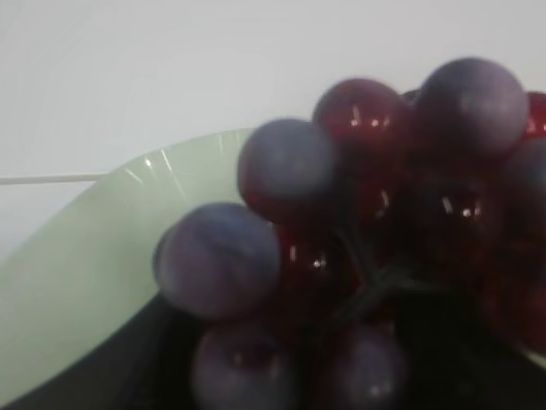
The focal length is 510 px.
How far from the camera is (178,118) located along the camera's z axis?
11.82 inches

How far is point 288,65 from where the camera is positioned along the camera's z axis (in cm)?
33.3

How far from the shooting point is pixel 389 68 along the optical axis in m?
0.33

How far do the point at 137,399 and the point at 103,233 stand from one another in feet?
0.41

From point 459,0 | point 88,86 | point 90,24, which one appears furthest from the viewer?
point 459,0

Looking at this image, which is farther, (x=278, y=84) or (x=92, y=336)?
(x=278, y=84)

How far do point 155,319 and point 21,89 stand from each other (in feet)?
0.88

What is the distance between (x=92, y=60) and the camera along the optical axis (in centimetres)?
32.9

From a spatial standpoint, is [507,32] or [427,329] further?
[507,32]

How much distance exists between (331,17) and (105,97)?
0.17m

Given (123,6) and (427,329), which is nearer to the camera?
(427,329)

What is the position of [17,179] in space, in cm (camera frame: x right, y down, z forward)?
(-13.2, -1.4, 26.9)

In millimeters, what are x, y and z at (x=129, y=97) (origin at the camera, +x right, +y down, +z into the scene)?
(-87, -65, 309)

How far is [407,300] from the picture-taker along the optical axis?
10.5cm

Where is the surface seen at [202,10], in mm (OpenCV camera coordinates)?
(-52, -142, 368)

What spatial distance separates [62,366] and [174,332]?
0.10 meters

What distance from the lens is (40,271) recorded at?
0.589ft

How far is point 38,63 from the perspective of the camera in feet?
1.07

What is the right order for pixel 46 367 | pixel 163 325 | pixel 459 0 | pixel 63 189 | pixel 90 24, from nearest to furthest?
pixel 163 325 → pixel 46 367 → pixel 63 189 → pixel 90 24 → pixel 459 0

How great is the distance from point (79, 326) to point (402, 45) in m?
0.28

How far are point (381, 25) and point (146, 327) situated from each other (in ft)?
1.08

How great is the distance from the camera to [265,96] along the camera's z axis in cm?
31.5

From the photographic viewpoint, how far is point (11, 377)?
0.17m
